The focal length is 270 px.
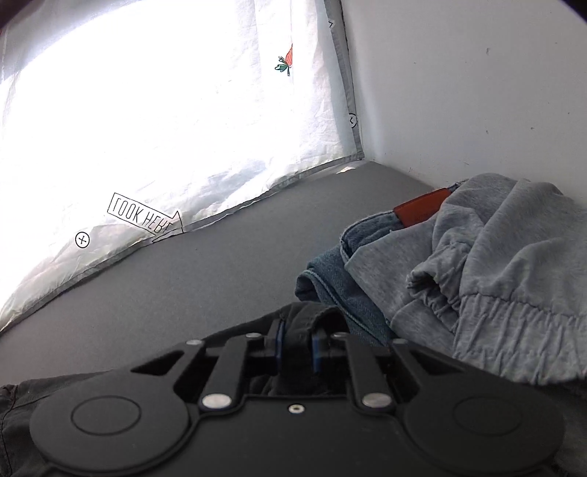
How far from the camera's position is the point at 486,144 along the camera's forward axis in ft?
0.776

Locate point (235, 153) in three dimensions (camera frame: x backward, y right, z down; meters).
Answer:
(-0.375, -0.094, -0.149)

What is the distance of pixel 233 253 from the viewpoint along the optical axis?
327 mm

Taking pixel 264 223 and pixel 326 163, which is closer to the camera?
pixel 264 223

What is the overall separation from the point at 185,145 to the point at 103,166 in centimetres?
12.9

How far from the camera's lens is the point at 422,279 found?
0.453ft

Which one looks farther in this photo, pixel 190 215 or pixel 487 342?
pixel 190 215

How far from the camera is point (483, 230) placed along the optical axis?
0.138 metres

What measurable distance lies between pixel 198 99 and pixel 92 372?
36.3 centimetres

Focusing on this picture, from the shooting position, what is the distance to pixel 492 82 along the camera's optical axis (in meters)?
0.188

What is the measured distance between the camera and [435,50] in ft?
0.743

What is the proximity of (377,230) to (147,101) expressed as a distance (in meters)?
0.332

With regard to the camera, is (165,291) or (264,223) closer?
(165,291)

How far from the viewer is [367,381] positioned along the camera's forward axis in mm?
64

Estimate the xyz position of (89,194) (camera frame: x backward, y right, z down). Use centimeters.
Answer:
(-31.5, -31.7, -9.1)

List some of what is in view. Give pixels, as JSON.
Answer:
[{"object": "black trousers", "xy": [304, 319]}]

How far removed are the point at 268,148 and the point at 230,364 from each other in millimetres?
372

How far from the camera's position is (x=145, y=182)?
350 millimetres
